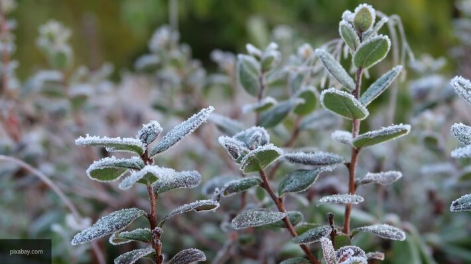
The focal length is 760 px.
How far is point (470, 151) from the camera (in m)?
0.23
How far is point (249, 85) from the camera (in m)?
0.35
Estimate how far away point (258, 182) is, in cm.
27.1
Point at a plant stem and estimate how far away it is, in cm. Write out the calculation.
Position in the image: (353, 155)
Edges: (346, 233), (359, 68)
Apparent size = sqrt((359 - 346)^2 + (233 - 68)^2) = 166 px
Physical size ≈ 6.0 cm
Depth = focal length * physical size / apparent size = 760 * 6.0 / 166 = 27.5 cm
